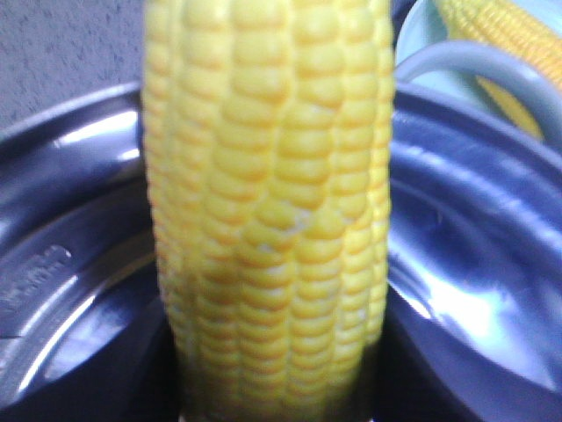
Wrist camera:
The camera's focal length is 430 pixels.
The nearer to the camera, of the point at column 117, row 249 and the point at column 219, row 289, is the point at column 219, row 289.
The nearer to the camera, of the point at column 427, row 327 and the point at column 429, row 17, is the point at column 427, row 327.
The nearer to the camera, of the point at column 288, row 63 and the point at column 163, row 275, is the point at column 288, row 63.
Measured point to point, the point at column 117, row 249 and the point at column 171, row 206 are 7.3 centimeters apart.
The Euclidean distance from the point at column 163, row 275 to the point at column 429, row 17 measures 25.5 centimeters.
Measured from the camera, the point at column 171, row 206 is 8.1 centimeters away.
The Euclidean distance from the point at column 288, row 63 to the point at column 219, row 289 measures 4.2 centimeters.
